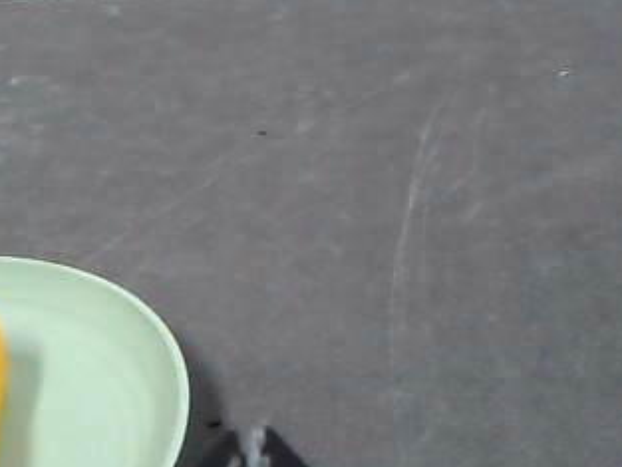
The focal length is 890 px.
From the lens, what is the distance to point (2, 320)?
34.9cm

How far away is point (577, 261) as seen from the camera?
1.308 feet

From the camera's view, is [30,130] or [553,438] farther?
[30,130]

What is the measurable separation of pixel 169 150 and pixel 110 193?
0.187 feet

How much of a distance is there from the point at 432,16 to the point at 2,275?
443mm

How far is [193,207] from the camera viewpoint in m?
0.449

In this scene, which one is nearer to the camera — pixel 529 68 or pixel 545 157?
pixel 545 157

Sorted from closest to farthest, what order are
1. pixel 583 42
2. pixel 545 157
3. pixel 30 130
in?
pixel 545 157, pixel 30 130, pixel 583 42

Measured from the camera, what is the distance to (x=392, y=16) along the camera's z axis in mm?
701

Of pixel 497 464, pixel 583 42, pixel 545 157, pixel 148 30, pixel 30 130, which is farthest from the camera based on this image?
pixel 148 30

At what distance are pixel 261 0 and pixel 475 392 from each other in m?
0.502

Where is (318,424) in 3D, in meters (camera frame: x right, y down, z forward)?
(0.003, 0.067, 0.312)

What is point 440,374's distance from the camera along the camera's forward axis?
334 millimetres

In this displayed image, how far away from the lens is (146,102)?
56.7 cm

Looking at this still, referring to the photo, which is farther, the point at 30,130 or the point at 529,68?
the point at 529,68

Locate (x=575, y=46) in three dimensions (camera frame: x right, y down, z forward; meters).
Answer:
(0.178, -0.126, 0.632)

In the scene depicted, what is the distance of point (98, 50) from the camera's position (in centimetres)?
65.0

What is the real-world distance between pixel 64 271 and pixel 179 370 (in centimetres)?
8.2

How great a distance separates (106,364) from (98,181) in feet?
0.563

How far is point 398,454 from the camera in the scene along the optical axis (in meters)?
0.299

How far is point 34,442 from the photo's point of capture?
0.980 feet

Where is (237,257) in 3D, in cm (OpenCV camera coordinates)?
(-3.4, 1.1, 40.7)

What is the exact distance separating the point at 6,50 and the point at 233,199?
0.975 feet
